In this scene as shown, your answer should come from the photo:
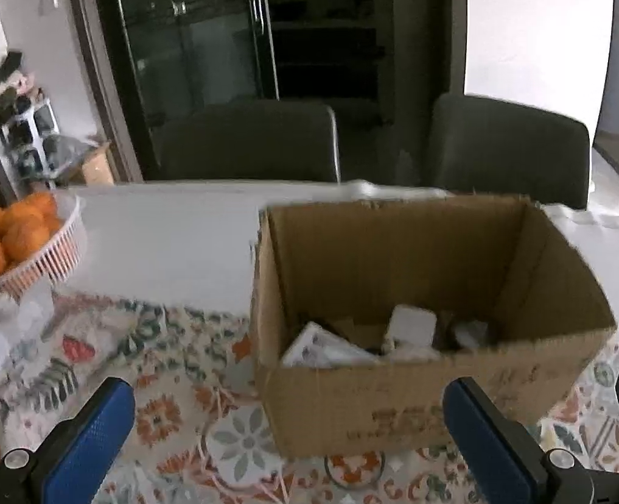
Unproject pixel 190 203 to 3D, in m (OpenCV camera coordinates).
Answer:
(-0.201, -0.084, 0.610)

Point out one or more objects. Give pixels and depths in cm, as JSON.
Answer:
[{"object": "cardboard box", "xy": [414, 397], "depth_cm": 20.1}]

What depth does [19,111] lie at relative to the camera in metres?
1.28

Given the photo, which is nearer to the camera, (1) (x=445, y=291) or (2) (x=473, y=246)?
(2) (x=473, y=246)

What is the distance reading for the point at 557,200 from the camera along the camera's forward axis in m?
0.67

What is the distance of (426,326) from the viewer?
334mm

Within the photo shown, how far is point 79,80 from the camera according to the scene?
138.4 centimetres

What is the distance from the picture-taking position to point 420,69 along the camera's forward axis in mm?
1371

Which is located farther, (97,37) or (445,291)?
(97,37)

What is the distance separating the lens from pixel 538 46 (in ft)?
3.33

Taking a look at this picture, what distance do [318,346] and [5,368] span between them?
31.2 centimetres

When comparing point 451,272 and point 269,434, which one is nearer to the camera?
point 269,434

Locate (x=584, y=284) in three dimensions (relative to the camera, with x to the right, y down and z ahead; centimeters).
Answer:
(19.9, 2.0, 21.6)

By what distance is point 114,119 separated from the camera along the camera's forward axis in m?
1.53

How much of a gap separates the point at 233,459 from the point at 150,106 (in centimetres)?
172.7

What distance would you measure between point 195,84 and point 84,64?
549 millimetres

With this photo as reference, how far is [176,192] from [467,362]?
58.8cm

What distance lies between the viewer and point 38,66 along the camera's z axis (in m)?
1.33
